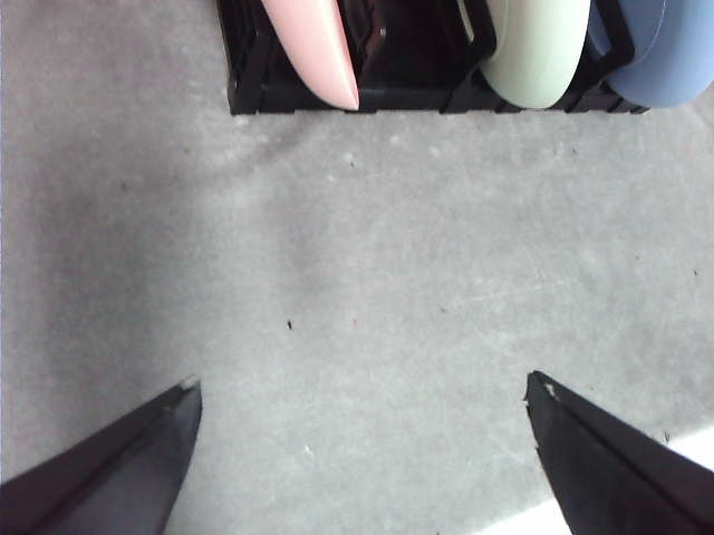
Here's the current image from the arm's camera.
[INFO] the point at (320, 459)/the point at (431, 128) farther from lens: the point at (431, 128)
[INFO] distance from the rack at (251, 96) to the point at (160, 349): 16 cm
[INFO] shallower of the point at (492, 220) and the rack at (251, 96): the rack at (251, 96)
[INFO] more distant of the point at (150, 439) / the point at (160, 349): the point at (160, 349)
[INFO] sensor-to-point at (489, 453) distance: 34 cm
